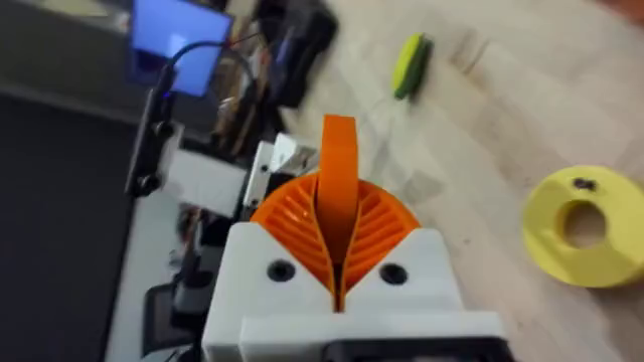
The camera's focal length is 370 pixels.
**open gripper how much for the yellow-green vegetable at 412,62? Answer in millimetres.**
Approx. 42 mm

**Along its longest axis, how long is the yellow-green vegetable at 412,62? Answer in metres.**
Approx. 0.090 m

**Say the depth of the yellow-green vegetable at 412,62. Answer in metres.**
Approx. 0.485 m

